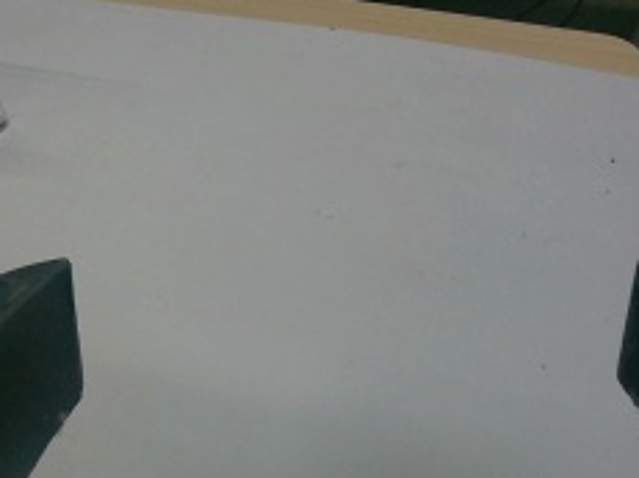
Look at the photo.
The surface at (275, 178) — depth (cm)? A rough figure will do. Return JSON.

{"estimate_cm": 27}

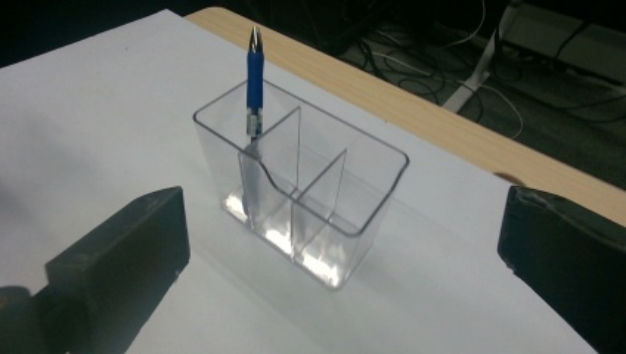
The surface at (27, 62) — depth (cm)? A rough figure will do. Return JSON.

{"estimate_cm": 40}

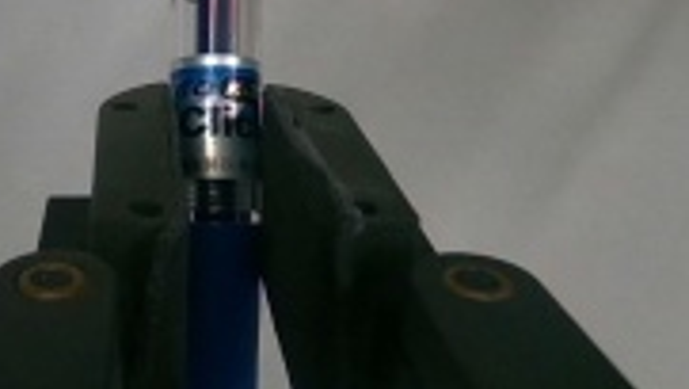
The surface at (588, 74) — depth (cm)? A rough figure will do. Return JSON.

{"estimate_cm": 21}

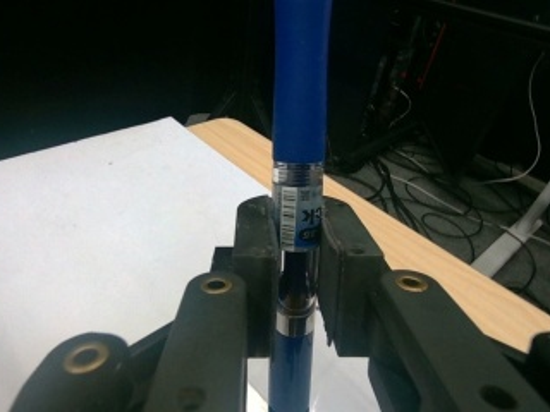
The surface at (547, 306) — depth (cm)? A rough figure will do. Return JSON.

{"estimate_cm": 119}

